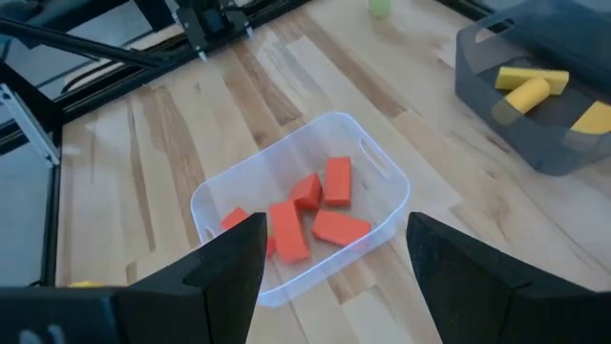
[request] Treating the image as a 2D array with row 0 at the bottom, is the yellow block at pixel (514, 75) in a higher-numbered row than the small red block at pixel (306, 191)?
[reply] yes
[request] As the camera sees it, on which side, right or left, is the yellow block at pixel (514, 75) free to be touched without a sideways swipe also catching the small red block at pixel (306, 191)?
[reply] right
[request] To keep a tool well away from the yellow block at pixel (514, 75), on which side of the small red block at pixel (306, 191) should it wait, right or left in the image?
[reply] left
